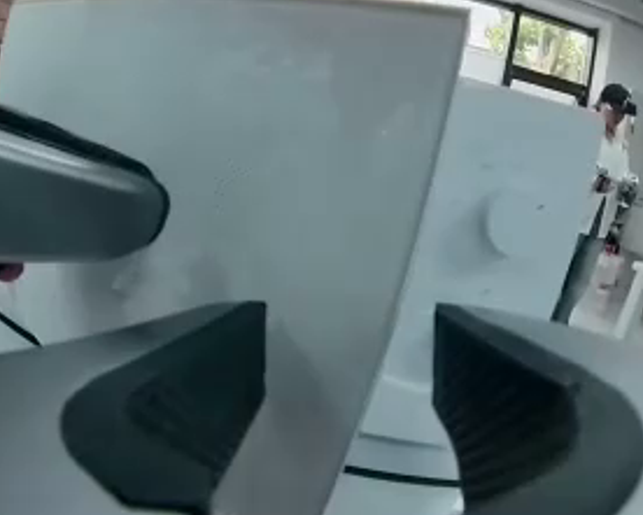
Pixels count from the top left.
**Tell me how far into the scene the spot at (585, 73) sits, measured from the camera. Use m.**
~2.716 m.

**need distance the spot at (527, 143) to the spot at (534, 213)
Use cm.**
~3.9 cm.

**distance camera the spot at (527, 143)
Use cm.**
~16.2 cm.

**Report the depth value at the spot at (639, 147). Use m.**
~2.225 m.

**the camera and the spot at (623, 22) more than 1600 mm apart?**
Yes.

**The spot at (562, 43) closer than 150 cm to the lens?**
No.

